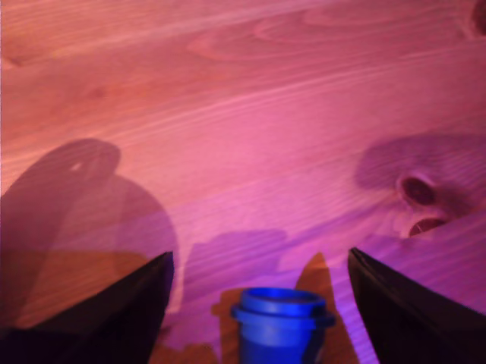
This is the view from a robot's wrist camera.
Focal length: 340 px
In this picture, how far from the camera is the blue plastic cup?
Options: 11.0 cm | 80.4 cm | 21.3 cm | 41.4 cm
11.0 cm
